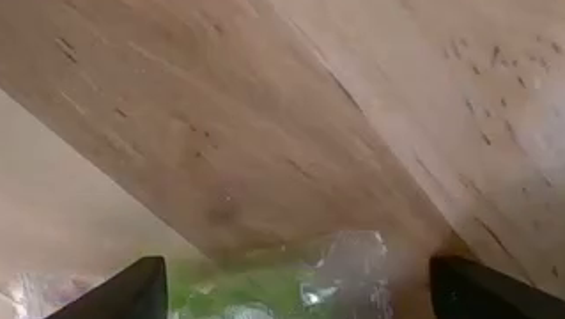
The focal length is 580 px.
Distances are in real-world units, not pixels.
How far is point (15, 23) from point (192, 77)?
0.087 ft

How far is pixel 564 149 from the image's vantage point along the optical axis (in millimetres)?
90

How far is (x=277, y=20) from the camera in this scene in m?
0.079

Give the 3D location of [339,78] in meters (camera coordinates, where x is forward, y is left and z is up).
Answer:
(0.084, -0.008, 0.012)

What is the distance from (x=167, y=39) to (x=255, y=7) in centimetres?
1.4

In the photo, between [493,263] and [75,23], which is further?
[493,263]

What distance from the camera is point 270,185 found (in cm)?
10.0

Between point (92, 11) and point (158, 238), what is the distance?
0.049m

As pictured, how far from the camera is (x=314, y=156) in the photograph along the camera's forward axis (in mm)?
95

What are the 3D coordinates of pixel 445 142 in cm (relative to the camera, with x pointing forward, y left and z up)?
(9.1, -2.5, 0.3)

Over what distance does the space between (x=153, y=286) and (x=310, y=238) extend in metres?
0.032

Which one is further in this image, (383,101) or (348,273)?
(348,273)

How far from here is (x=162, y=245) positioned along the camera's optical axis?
4.50 inches

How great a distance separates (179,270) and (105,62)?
0.051 m

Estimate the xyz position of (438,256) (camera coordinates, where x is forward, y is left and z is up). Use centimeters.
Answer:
(10.9, -2.9, -1.8)

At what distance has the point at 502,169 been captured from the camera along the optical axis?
3.67 inches

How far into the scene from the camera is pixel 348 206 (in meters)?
0.102

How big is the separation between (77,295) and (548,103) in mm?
104

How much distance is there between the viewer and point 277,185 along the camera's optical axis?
0.100m

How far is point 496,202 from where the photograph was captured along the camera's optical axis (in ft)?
0.323

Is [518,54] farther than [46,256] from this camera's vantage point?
No
